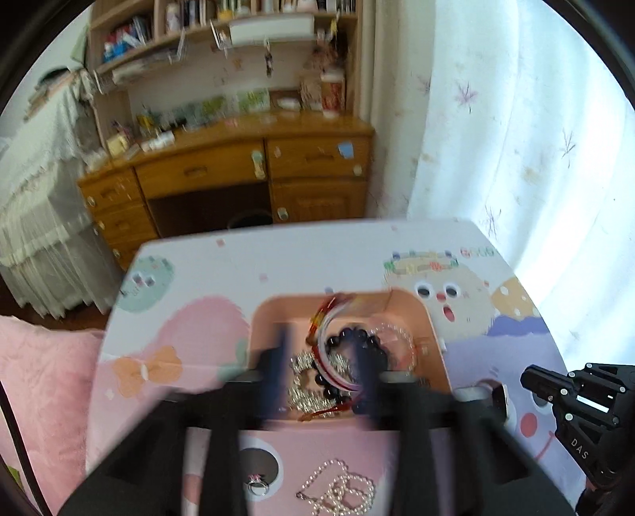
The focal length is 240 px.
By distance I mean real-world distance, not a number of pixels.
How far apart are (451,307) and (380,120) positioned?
2.080 feet

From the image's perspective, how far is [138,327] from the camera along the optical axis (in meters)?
0.261

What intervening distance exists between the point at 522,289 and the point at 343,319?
0.318 meters

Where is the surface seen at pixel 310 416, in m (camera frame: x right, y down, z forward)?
(-0.005, 0.131, 0.191)

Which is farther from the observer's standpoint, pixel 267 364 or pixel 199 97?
pixel 199 97

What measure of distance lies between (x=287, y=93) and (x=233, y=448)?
1289mm

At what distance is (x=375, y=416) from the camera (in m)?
0.065

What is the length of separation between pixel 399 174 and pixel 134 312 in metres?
0.643

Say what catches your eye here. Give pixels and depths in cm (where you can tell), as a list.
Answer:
- small ring (256,486)
- red string bracelet (314,329)
- pearl necklace (343,494)
- pink tray (434,349): 20.4 cm
- curtain (516,139)
- black bead bracelet (349,341)

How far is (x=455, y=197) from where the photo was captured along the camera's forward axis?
1.499 feet

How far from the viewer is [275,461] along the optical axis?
170 millimetres

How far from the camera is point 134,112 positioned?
83.1 centimetres

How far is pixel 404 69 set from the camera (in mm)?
420

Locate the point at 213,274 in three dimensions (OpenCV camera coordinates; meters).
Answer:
(-0.148, 0.008, 0.330)

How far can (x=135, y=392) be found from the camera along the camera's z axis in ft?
0.656

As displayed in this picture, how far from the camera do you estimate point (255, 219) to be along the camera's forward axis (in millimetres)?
1147

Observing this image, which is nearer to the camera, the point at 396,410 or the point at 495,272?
the point at 396,410

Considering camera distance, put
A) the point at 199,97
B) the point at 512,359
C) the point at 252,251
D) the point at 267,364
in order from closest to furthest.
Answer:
the point at 267,364 → the point at 512,359 → the point at 252,251 → the point at 199,97
